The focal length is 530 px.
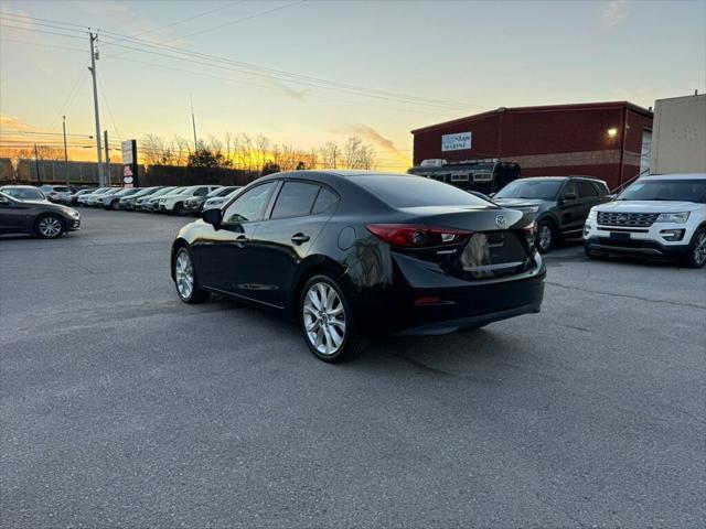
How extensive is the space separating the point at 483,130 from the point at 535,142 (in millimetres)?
4384

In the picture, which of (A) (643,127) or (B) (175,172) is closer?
(A) (643,127)

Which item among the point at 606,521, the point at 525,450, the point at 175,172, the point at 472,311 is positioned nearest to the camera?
the point at 606,521

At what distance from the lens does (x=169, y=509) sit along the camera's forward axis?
2.52 m

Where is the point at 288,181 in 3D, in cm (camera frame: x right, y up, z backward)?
(-64, 83, -532)

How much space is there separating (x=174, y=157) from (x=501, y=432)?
8073 cm

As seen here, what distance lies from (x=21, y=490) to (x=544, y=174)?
120 ft

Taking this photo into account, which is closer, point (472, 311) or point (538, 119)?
point (472, 311)

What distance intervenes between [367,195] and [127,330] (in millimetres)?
2990

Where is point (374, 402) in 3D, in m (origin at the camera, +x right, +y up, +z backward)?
(0.15, -0.97, -3.74)

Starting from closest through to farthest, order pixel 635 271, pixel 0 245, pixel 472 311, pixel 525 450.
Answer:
pixel 525 450 < pixel 472 311 < pixel 635 271 < pixel 0 245

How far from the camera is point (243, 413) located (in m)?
3.55

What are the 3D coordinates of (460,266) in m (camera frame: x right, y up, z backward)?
(0.82, -0.01, -4.09)

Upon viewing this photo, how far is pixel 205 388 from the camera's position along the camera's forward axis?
13.1 ft

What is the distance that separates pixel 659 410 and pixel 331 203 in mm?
2936

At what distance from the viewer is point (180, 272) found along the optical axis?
22.8 feet

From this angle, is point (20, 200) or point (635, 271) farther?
point (20, 200)

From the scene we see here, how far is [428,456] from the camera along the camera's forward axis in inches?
119

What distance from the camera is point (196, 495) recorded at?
8.66ft

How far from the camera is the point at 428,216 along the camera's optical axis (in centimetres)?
408

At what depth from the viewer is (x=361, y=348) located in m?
4.39

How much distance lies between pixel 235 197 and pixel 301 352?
2119 millimetres

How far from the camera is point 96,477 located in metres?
2.79
